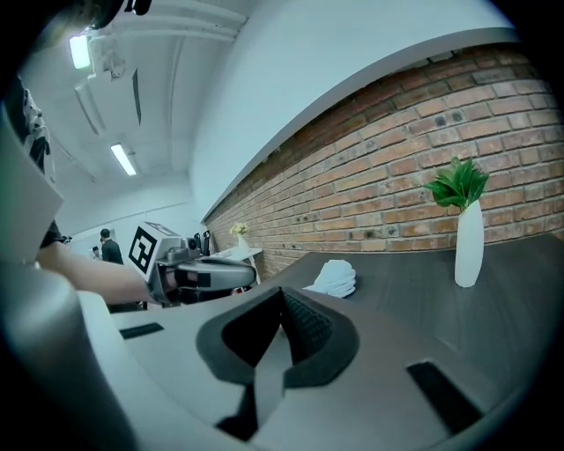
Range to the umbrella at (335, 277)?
351 mm from the camera.
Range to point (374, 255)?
512 mm from the camera.
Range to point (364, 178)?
489 mm from the camera.
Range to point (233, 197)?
1516 mm from the camera.
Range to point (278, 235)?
1037 mm from the camera.
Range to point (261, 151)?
741 mm from the camera.
